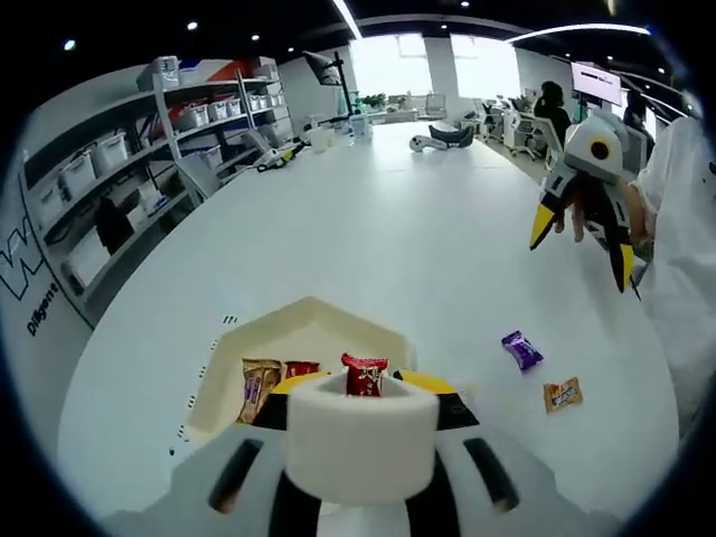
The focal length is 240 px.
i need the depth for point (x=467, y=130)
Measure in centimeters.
68.9
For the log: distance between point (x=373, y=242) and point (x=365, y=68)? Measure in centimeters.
536.4
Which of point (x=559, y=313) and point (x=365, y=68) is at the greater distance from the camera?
point (x=365, y=68)
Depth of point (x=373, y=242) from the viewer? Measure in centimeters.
35.2
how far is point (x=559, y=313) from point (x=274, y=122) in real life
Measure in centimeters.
427.7
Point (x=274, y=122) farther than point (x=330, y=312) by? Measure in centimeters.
299.7
